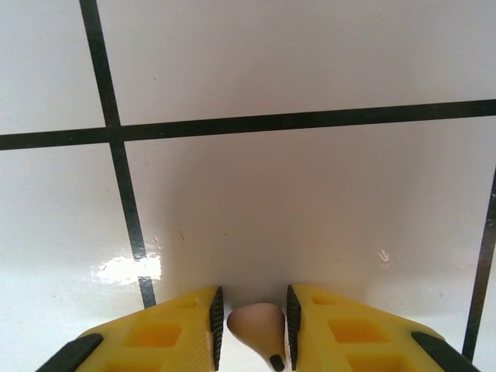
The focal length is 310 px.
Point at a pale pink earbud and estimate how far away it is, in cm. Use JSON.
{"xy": [257, 332], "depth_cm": 8.9}
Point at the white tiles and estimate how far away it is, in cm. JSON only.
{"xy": [309, 194], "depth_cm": 8.2}
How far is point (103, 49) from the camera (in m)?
0.072
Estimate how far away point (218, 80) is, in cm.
7.4
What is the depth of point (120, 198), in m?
0.084
